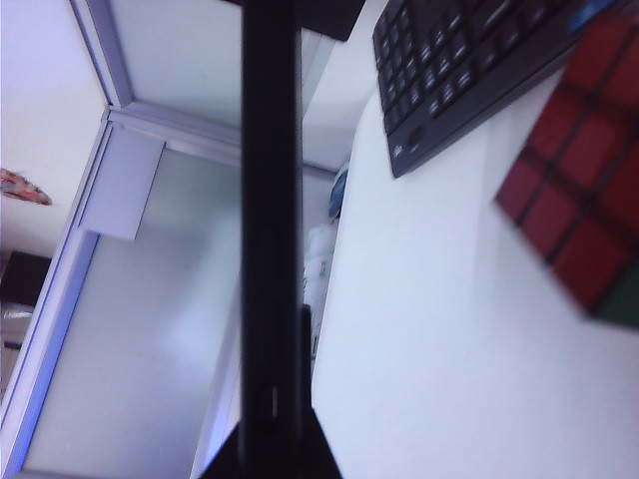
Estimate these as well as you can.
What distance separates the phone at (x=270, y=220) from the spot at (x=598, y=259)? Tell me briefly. The distance of the phone at (x=270, y=220) from the spot at (x=598, y=259) is about 7.0 cm.
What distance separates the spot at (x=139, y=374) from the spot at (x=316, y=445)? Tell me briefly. The distance of the spot at (x=139, y=374) from the spot at (x=316, y=445) is about 70.0 cm.
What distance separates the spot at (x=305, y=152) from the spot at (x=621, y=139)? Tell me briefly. The distance of the spot at (x=305, y=152) from the spot at (x=621, y=139) is about 69.9 cm.
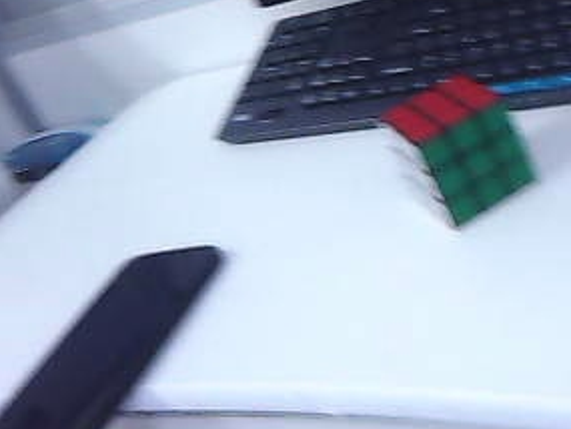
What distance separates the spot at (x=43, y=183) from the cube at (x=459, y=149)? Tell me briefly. The distance of the spot at (x=43, y=183) from the cube at (x=459, y=149) is about 49.5 cm.
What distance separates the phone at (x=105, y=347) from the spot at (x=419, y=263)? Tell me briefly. The distance of the phone at (x=105, y=347) from the spot at (x=419, y=263) is about 18.9 cm.
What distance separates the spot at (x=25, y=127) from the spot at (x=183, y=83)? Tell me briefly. The distance of the spot at (x=25, y=127) from the spot at (x=183, y=83) is about 26.8 cm.
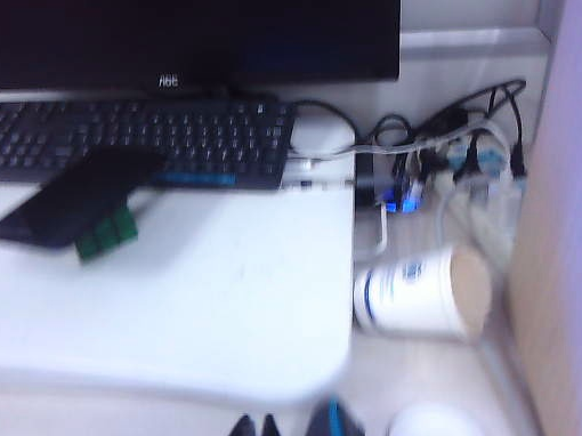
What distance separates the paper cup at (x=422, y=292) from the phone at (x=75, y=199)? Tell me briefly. The distance of the paper cup at (x=422, y=292) from the phone at (x=75, y=199) is about 30.6 cm.
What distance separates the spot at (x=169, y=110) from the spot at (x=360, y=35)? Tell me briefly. The distance of the spot at (x=169, y=110) from the spot at (x=360, y=35) is about 25.0 cm.
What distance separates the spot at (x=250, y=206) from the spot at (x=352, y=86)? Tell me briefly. The distance of the spot at (x=250, y=206) from the spot at (x=352, y=86) is about 24.9 cm.
